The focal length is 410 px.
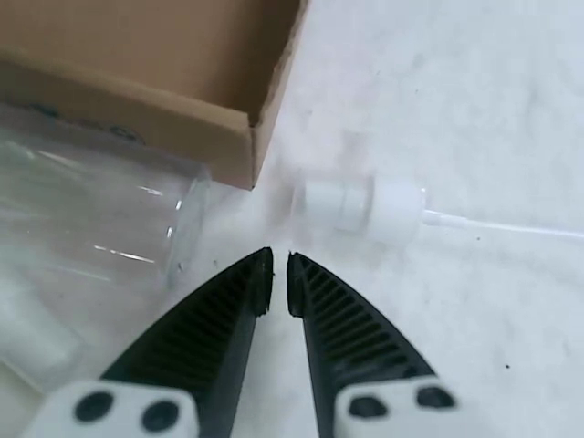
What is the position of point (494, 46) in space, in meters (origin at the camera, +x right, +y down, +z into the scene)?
(0.090, -0.080, 0.192)

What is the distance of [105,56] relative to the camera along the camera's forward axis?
166mm

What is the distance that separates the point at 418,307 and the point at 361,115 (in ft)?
0.271

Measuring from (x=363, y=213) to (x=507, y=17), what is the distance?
0.129m

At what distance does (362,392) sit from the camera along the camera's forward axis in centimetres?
7.8

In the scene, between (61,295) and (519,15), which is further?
(519,15)

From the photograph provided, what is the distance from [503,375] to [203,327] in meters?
0.117

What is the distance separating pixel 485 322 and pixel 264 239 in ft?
0.298

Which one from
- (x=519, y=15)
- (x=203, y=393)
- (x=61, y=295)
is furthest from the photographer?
(x=519, y=15)

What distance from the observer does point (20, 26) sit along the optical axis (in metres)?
0.165

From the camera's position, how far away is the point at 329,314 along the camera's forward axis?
0.106m

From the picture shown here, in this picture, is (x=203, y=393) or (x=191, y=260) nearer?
(x=203, y=393)

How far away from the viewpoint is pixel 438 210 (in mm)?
168

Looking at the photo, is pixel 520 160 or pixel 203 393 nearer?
pixel 203 393

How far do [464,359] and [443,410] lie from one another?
87mm

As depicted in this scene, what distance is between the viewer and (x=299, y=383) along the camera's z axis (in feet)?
0.473

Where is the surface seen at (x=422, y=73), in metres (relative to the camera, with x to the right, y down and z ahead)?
(0.054, -0.065, 0.185)

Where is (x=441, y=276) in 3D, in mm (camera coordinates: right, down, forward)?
(55, 23, 161)

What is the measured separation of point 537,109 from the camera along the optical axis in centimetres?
18.4

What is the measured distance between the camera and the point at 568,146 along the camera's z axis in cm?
18.1

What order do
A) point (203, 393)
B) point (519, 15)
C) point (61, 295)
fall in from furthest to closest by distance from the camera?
point (519, 15) → point (61, 295) → point (203, 393)

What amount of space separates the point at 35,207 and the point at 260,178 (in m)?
0.082

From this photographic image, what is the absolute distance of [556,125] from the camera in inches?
7.21
